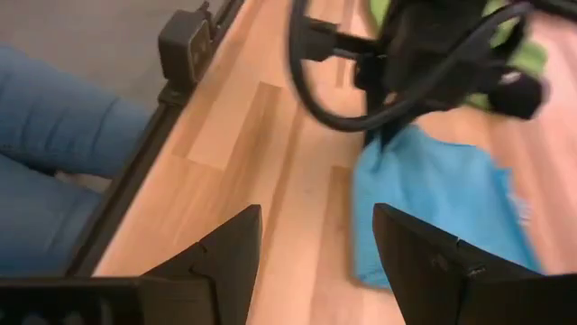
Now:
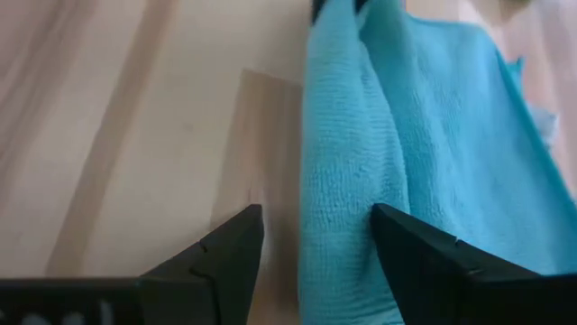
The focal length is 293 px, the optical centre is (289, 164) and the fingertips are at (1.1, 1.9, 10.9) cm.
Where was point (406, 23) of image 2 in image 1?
[424, 146]
